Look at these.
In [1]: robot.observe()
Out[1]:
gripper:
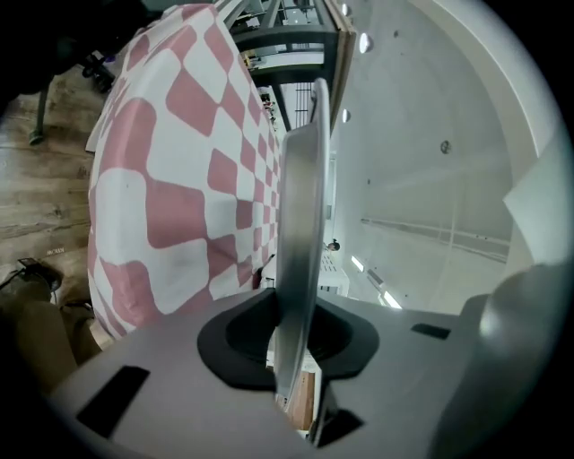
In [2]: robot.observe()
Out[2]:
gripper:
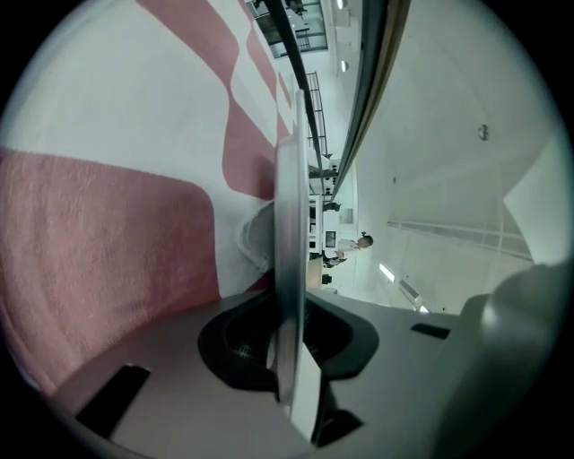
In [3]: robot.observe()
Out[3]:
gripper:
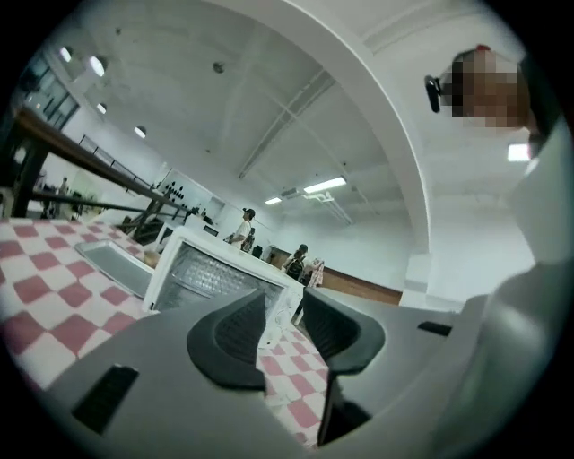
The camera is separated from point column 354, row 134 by 2.0 m.
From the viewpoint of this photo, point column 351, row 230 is 3.6 m away.
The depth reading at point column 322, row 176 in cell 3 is 3.5 m.
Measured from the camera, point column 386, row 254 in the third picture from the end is 3.6 m away.
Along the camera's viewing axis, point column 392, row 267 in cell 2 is 4.2 m out.
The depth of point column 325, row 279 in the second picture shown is 5.7 m.
